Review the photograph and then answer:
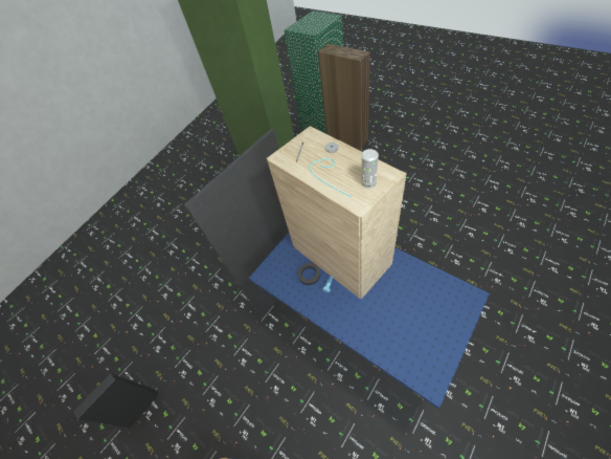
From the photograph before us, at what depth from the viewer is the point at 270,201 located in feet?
6.039

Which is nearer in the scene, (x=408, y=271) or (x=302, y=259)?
(x=408, y=271)

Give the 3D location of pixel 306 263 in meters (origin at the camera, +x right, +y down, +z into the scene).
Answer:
(0.003, 0.177, 1.663)

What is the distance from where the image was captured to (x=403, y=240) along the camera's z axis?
2628mm

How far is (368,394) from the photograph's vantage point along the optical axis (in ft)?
6.603

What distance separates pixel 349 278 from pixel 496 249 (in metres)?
1.641

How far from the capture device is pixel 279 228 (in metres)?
2.057

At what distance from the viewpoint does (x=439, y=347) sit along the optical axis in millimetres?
1358

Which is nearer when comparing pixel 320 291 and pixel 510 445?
pixel 320 291

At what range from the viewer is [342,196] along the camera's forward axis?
3.561ft

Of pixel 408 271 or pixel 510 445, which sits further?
pixel 510 445

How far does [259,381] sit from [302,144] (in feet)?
5.385

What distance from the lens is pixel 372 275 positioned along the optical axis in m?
1.465

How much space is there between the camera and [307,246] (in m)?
1.594

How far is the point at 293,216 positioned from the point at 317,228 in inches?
6.36

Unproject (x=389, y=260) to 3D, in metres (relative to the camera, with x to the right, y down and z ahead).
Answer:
(0.411, 0.151, 1.548)

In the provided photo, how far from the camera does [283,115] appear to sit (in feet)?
9.128

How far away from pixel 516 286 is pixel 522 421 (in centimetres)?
86.8

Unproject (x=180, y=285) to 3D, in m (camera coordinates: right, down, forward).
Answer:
(-1.036, 0.464, 2.672)

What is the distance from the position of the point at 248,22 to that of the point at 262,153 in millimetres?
1122

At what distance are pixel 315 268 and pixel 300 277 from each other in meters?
0.087
